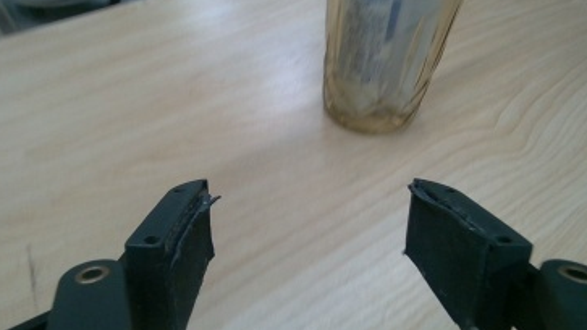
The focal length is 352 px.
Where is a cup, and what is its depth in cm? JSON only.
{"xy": [387, 60], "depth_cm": 21.3}
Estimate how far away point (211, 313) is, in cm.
17.7
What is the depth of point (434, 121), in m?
0.259
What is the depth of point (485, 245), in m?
0.071
